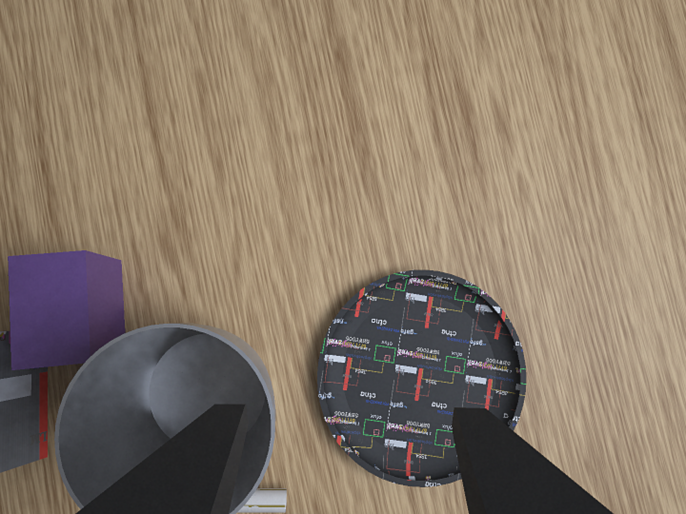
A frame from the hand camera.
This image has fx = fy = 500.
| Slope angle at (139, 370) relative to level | 84° |
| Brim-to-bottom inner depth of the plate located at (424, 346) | 0.4 inches |
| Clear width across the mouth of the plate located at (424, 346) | 5.4 inches |
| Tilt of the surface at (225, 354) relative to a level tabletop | 0° |
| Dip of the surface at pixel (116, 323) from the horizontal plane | 90° |
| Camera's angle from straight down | 8° |
